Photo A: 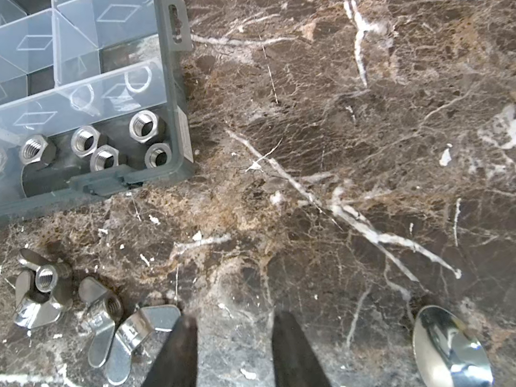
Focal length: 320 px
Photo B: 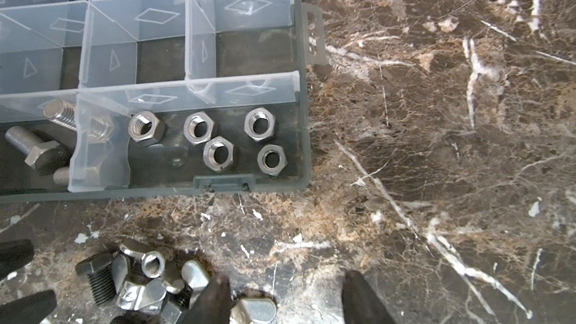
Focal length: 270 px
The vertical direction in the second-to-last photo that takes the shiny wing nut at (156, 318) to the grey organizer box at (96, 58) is up.
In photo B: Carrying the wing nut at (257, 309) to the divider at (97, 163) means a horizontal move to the left in the frame.
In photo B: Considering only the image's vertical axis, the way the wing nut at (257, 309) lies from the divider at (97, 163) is down.
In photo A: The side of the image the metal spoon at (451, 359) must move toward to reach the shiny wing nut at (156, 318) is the left.
